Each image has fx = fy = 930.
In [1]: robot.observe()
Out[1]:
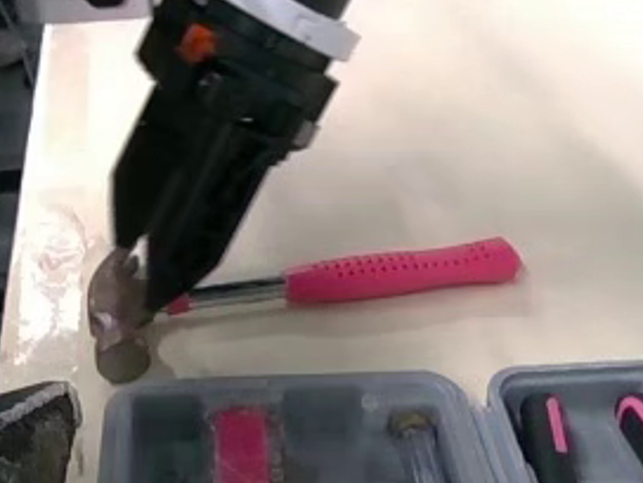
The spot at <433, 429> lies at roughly 29.7 cm from the camera.
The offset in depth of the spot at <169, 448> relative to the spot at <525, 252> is -13.0 cm.
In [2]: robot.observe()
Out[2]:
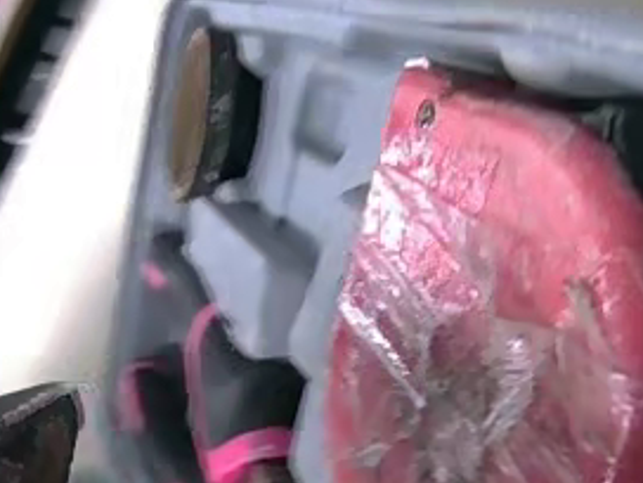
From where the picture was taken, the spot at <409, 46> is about 12.7 cm away.
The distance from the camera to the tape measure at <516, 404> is 8.4 cm.
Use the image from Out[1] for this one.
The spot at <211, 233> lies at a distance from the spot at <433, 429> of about 10.0 cm.
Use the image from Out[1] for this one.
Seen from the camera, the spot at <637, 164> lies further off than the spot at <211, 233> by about 17.9 cm.
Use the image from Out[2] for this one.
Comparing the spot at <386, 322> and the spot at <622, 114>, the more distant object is the spot at <386, 322>.
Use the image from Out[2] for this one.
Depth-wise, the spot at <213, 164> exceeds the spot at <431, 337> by 9.4 cm.
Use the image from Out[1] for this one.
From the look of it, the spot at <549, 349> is 36.4 cm from the camera.
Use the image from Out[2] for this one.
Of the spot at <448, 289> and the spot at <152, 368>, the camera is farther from the spot at <152, 368>.
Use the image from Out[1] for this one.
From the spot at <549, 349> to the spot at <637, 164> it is 17.5 cm.
